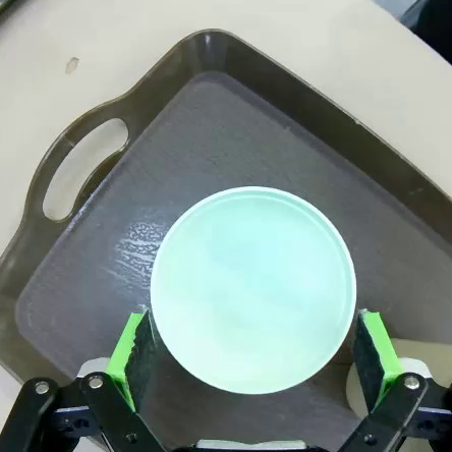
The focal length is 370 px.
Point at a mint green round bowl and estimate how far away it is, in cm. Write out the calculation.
Pixel: (255, 273)
Edges: (253, 186), (253, 393)
Size in the image = 393 - 186 = 207 px
Real size ≈ 11.2 cm
Distance = focal length · real size / size in the image = 370 · 11.2 / 207 = 20.0 cm
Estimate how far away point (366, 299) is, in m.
0.255
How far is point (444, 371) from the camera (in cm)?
14.7
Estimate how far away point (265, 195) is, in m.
0.199
